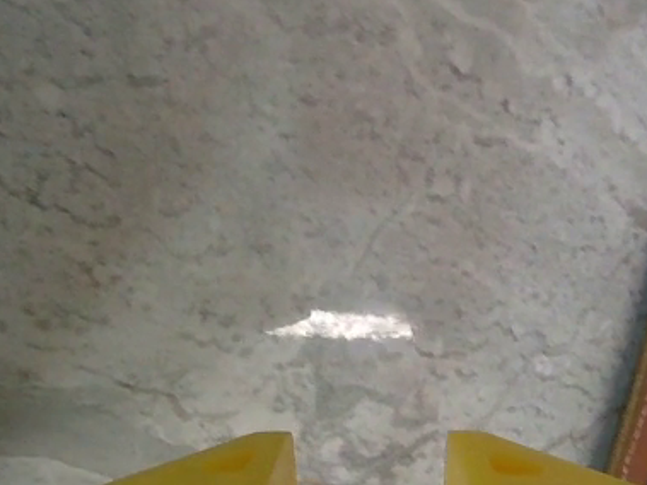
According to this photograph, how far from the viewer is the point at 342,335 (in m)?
0.115

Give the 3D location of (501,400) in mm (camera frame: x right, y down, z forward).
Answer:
(36, 32, 135)

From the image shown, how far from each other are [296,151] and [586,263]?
67 mm

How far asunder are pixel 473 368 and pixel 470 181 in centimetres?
3.8

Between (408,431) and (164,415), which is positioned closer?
(164,415)

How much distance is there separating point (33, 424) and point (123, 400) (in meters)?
0.013

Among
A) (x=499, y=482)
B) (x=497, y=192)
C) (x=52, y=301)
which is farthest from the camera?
(x=497, y=192)

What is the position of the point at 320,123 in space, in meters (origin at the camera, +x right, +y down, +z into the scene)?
(0.000, -0.018, 0.100)

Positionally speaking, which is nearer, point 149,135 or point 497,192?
point 149,135

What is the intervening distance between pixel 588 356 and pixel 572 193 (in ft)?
0.127

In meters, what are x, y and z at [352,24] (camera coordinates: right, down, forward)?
(0.004, -0.032, 0.097)

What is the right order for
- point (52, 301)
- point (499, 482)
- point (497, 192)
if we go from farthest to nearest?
point (497, 192) > point (52, 301) > point (499, 482)

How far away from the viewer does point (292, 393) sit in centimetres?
11.5

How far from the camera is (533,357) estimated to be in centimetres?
13.5

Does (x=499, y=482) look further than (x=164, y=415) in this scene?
No

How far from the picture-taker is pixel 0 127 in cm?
8.5

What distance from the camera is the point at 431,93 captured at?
10.6 centimetres

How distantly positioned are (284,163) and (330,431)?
0.050m

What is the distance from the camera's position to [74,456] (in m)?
0.104

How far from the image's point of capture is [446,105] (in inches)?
4.23

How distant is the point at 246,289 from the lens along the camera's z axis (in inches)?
4.13

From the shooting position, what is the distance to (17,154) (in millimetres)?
86
